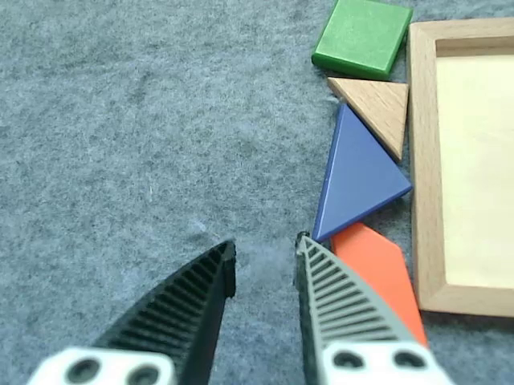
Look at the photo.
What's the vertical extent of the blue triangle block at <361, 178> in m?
0.018 metres.
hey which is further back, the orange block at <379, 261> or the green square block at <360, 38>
The green square block.
